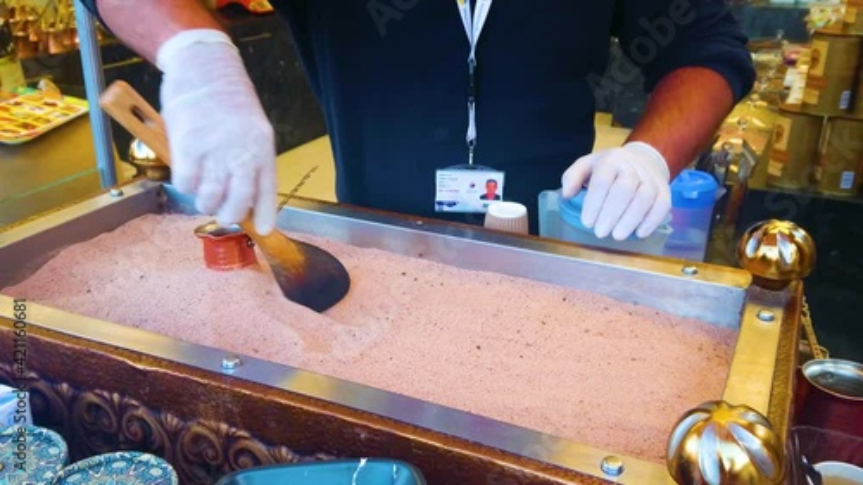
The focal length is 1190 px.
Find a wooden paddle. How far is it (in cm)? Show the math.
Pixel: (277, 247)
Endpoints: (106, 90), (339, 301)
Apparent size = sqrt((339 - 106)**2 + (301 - 90)**2) = 314 px
Actual size ~ 33.5 cm
Depth = focal length * actual size / apparent size = 1190 * 33.5 / 314 = 127.0 cm
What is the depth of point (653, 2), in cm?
158.0
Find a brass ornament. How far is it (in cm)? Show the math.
Pixel: (775, 252)
Endpoints: (737, 249), (813, 258)
Apparent size = sqrt((813 - 737)**2 + (258 - 249)**2) = 77 px
Actual size ~ 7.3 cm
Depth = focal length * actual size / apparent size = 1190 * 7.3 / 77 = 112.8 cm
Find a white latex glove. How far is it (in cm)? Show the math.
Pixel: (218, 130)
Endpoints: (185, 31), (261, 233)
Apparent size = sqrt((261 - 185)**2 + (233 - 31)**2) = 216 px
Actual size ~ 20.6 cm
Depth = focal length * actual size / apparent size = 1190 * 20.6 / 216 = 113.5 cm
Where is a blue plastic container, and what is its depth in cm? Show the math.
Pixel: (692, 213)
Endpoints: (687, 258), (696, 171)
Apparent size = sqrt((696 - 687)**2 + (258 - 171)**2) = 87 px
Actual size ~ 12.5 cm
Depth = focal length * actual size / apparent size = 1190 * 12.5 / 87 = 171.0 cm
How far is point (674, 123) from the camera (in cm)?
145.4
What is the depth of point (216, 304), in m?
1.248
